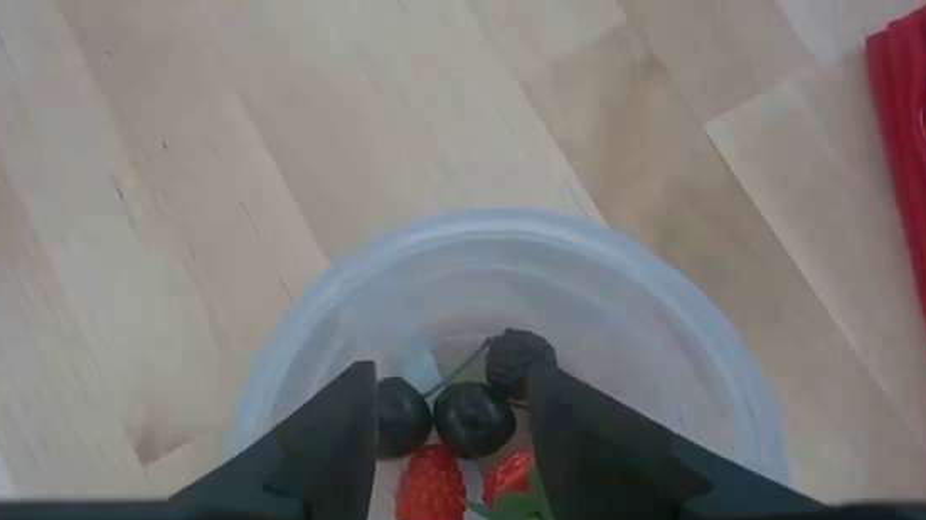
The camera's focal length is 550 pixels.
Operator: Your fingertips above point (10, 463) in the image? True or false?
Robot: true
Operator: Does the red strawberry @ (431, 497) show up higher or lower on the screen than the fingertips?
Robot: lower
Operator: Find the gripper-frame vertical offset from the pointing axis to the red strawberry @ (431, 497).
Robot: down 53 millimeters
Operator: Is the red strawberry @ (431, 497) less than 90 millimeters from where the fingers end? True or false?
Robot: true
